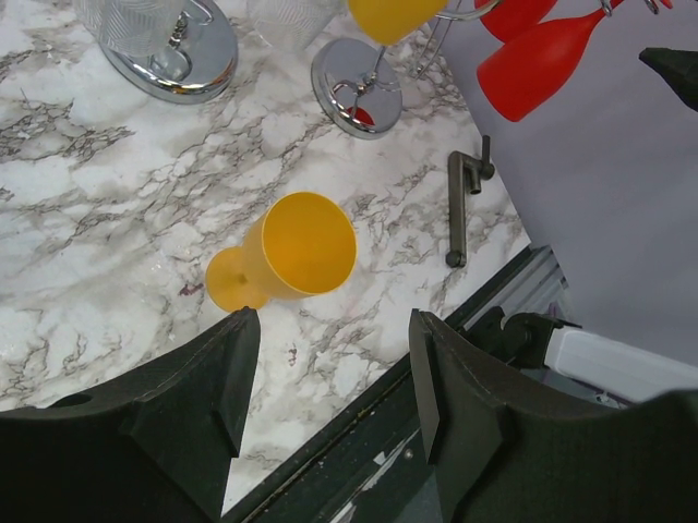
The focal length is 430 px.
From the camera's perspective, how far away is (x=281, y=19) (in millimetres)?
365

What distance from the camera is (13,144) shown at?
374mm

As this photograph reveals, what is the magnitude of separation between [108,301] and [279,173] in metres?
0.237

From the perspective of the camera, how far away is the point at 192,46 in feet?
1.520

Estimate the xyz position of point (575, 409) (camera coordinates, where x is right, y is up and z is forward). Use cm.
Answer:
(3.5, -2.2, 6.6)

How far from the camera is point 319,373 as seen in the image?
1.638 feet

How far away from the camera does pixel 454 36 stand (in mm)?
761

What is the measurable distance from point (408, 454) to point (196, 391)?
51.2 cm

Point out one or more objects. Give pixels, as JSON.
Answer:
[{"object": "yellow glass", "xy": [295, 248]}]

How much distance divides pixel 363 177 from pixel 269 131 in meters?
0.143

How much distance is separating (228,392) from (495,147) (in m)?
0.789

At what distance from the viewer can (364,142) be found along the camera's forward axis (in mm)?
609

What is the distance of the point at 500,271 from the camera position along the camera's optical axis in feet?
2.385

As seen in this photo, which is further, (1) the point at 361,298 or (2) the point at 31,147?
(1) the point at 361,298

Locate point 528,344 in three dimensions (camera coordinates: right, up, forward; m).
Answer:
(0.221, -0.098, 0.535)

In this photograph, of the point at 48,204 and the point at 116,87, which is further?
the point at 116,87

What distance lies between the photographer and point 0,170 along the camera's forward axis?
36.5 centimetres

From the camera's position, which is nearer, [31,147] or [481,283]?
[31,147]
